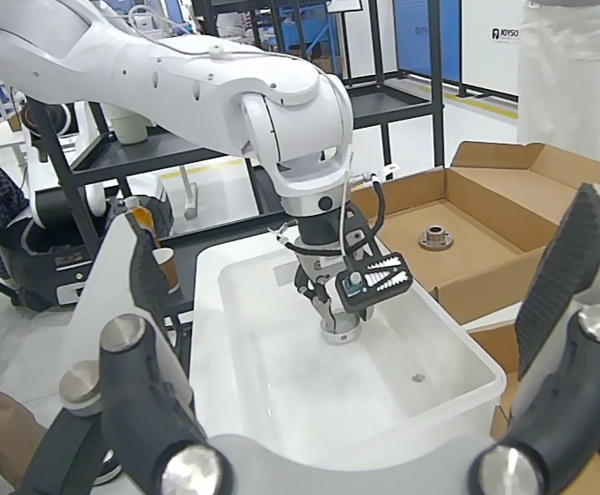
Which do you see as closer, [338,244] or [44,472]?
[44,472]

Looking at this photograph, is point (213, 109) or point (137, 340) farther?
point (213, 109)

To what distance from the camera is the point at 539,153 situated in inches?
30.39

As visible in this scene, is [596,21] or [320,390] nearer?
[320,390]

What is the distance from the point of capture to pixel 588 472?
326 mm

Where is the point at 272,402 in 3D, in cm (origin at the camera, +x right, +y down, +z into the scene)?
(-2.8, 15.7, 46.8)

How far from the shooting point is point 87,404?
8.8cm

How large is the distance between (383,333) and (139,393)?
0.453 metres

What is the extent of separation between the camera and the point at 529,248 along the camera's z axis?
1.895ft

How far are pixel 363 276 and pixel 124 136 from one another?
82.5cm

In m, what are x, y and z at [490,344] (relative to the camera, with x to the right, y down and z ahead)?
(0.180, 0.099, 0.407)

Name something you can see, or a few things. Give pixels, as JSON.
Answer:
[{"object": "ring", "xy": [338, 333]}]

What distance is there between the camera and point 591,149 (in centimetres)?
112.4

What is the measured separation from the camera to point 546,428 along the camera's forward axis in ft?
0.214

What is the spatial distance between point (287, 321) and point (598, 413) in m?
0.508

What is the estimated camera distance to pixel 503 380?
12.44 inches

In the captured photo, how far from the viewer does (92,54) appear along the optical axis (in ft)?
1.357

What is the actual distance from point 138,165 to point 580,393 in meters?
0.910
